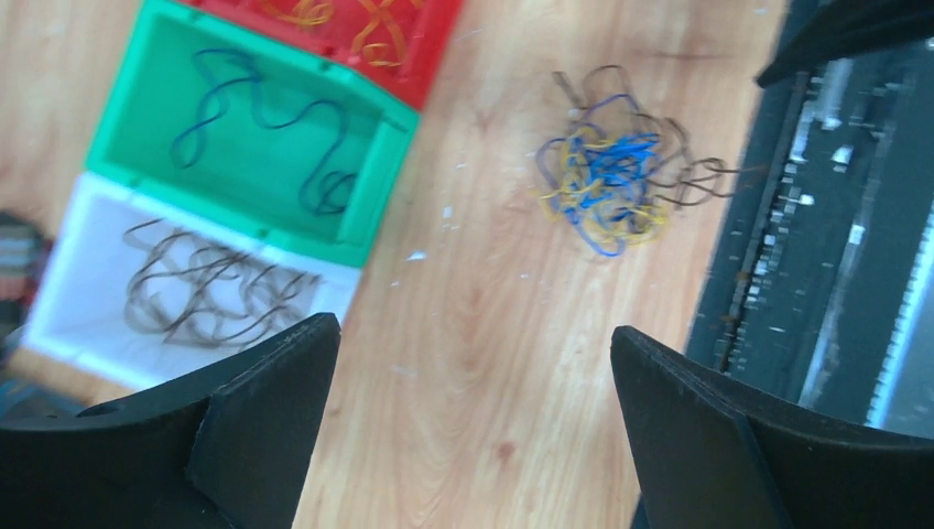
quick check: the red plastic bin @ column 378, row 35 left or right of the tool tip Hmm, left.
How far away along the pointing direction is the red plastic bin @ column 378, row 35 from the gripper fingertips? Looks like 286 millimetres.
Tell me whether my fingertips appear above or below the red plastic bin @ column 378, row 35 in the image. The fingertips appear below the red plastic bin @ column 378, row 35 in the image.
